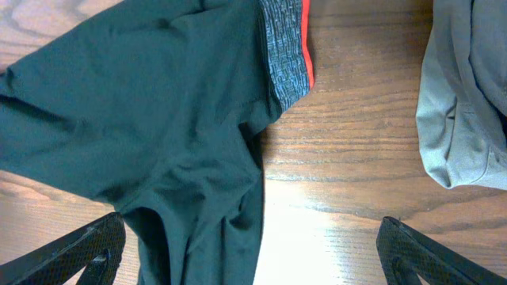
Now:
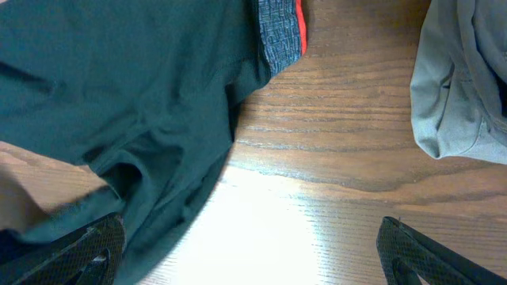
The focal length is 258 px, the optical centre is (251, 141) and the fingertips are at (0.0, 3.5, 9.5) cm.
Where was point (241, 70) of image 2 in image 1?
[254, 109]
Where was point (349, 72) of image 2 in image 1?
[356, 105]
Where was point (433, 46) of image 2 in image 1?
[435, 80]
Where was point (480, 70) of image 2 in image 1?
[481, 104]
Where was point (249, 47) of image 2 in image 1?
[261, 87]
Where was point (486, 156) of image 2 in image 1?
[497, 184]
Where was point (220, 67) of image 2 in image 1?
[234, 105]
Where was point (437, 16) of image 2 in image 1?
[436, 54]
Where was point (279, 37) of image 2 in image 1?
[287, 76]
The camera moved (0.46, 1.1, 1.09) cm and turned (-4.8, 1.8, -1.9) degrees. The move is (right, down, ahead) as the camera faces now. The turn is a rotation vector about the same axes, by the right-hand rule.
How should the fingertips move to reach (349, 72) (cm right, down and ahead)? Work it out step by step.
Match in image 1: (356, 105)
Lens distortion: small
Without the rotation = (356, 105) rotated by (4.8, -1.8, 1.9) degrees = (350, 87)
Shift in y = 87 - 72 = 15 px
Pixels from centre = 87 - 141 = -54 px
Depth = (focal length * move down - pixels from centre * move ahead) / shift = (258 * 1.1 - (-54) * 1.09) / 15 = (283.8 - (-58.86)) / 15 = 342.66 / 15 = 22.8 cm
Right of the camera = (x - centre x) * depth / focal length = (349 - 251) * 22.8 / 258 = 8.7 cm
Down from the camera = (y - centre y) * depth / focal length = (72 - 141) * 22.8 / 258 = -6.1 cm
Offset = (right, down, depth) - fingertips = (8.7, -6.1, 22.8) - (0.0, 3.5, 9.5) = (8.7, -9.6, 13.3) cm
Between the fingers? no
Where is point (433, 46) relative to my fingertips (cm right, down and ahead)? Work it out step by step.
Match in image 1: (435, 80)
Lens distortion: small, but the shift is too small to rely on once the turn is undone
Estimated depth ~ 20.0 cm
Right of the camera ~ 14.4 cm
Down from the camera ~ -7.5 cm
Offset = (right, down, depth) - fingertips = (14.4, -7.5, 20.0) - (0.0, 3.5, 9.5) = (14.4, -11.0, 10.5) cm
Between the fingers? no
